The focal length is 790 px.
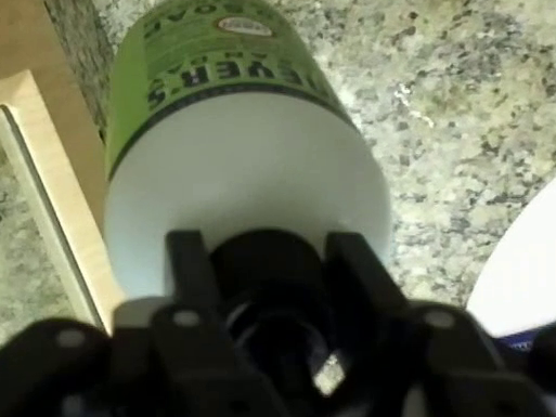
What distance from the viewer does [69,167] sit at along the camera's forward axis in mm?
360

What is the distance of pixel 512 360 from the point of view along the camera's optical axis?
0.436ft

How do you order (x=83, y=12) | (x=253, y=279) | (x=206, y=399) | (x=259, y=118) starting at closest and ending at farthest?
(x=206, y=399)
(x=253, y=279)
(x=259, y=118)
(x=83, y=12)

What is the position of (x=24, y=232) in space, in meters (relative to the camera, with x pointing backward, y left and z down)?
(-0.524, 0.173, 0.017)

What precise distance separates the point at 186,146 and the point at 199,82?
0.064ft

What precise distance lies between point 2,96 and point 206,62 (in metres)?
0.170

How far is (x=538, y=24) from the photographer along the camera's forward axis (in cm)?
46.1

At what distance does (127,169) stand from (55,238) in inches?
7.64

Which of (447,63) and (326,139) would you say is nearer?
(326,139)

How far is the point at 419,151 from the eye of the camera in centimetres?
48.5

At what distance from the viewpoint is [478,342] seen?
0.129m

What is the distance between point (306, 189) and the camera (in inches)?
6.84

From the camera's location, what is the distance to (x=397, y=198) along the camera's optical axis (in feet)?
1.624

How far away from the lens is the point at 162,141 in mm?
176

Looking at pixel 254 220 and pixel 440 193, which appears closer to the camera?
pixel 254 220

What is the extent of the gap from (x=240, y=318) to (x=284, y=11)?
34.6cm

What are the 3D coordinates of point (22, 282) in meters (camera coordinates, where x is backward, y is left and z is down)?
(-0.535, 0.178, 0.052)

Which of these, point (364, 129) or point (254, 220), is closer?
point (254, 220)

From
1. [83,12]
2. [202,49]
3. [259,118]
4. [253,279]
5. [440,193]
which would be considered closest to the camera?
[253,279]

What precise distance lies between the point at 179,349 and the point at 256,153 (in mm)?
64

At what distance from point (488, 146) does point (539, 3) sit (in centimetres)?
8.1

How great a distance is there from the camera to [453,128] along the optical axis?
48.0 centimetres

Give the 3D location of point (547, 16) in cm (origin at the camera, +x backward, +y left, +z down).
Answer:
(-45.9, -14.1, -10.3)
